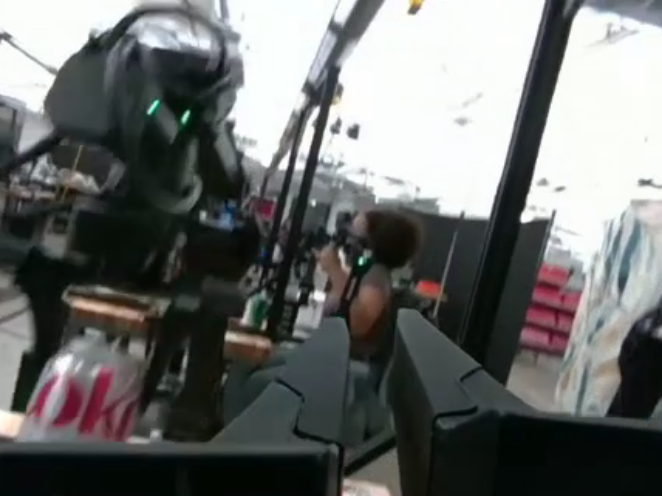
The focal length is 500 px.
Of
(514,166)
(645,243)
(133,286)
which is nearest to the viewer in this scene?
(133,286)

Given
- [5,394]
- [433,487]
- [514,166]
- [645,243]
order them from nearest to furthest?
[433,487], [514,166], [645,243], [5,394]

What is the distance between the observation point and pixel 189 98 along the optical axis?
35.4 cm

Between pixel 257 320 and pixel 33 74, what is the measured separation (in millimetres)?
4626

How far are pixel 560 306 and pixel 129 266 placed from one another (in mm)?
6175

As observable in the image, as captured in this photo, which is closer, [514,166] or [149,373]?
[149,373]

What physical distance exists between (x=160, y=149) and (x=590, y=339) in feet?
8.613

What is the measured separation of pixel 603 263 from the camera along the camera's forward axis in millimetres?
2542

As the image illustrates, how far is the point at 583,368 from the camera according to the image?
97.66 inches

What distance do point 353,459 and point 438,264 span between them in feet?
11.704

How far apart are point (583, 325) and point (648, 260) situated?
605mm

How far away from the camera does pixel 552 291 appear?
580.4 centimetres

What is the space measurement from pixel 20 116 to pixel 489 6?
456.0cm

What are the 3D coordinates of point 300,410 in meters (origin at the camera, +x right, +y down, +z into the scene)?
(-0.004, 0.021, 0.065)

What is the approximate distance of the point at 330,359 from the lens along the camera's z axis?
8.3 centimetres

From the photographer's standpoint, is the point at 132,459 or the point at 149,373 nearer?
the point at 132,459

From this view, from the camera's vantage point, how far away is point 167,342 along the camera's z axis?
0.355 meters

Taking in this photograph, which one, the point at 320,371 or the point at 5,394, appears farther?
the point at 5,394

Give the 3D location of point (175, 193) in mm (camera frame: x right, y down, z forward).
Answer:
(-110, -38, 348)

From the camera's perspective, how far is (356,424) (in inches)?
73.68

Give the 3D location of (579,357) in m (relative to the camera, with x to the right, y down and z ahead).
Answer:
(1.259, 0.559, 2.606)

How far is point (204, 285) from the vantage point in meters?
0.351

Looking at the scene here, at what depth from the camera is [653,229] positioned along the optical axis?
218.2cm
